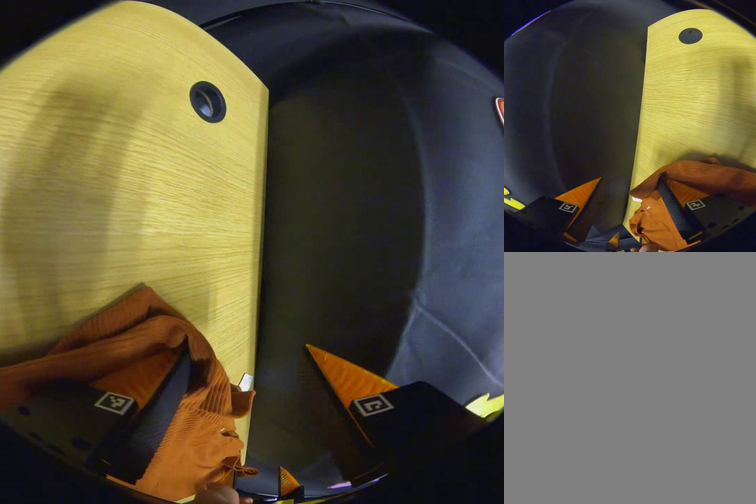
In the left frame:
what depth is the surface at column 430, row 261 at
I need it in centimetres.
About 16.6 cm.
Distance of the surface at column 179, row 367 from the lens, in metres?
About 0.106 m.
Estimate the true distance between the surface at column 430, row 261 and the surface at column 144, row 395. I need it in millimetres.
About 250 mm.
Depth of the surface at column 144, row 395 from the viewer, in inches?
About 2.9 in.
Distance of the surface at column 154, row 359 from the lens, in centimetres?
About 11.0 cm.
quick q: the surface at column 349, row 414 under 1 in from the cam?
No.
